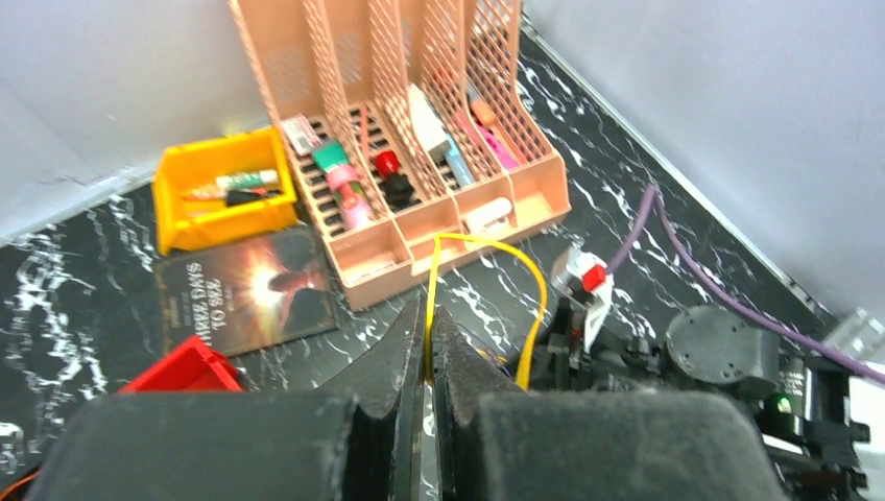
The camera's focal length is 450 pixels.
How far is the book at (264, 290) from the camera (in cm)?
54.1
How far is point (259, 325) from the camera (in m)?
0.553
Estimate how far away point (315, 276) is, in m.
0.584
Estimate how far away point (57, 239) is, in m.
0.588
